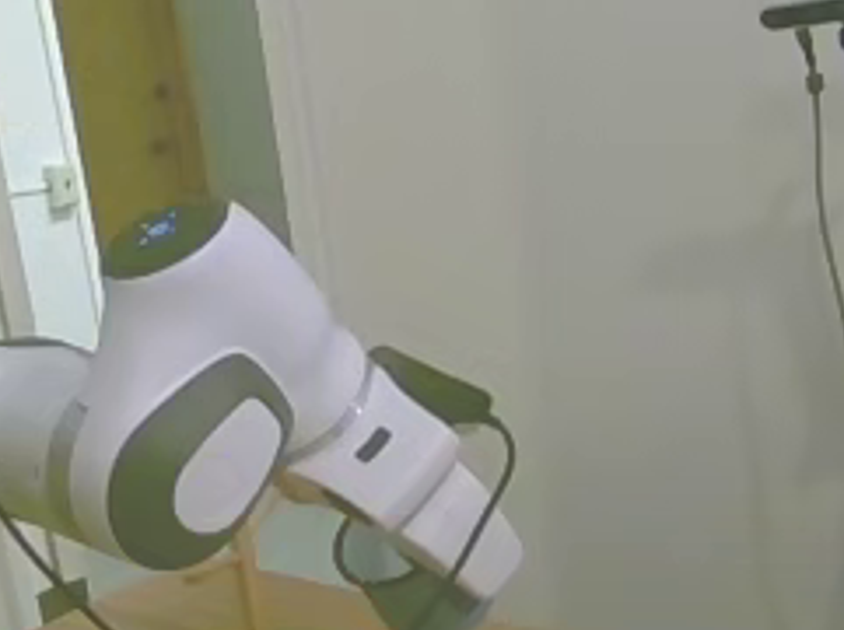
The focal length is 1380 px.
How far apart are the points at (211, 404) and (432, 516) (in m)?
0.142
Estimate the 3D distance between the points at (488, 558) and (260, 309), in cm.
18.9
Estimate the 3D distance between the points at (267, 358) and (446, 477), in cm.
11.9
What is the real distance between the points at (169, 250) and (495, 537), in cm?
23.5
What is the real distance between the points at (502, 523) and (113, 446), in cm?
22.0
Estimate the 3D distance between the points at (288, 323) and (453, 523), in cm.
13.9
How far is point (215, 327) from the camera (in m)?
0.662
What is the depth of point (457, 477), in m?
0.732
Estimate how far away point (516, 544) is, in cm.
75.7
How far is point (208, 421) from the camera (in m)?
0.649
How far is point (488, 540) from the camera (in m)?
0.743
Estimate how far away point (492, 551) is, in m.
0.747
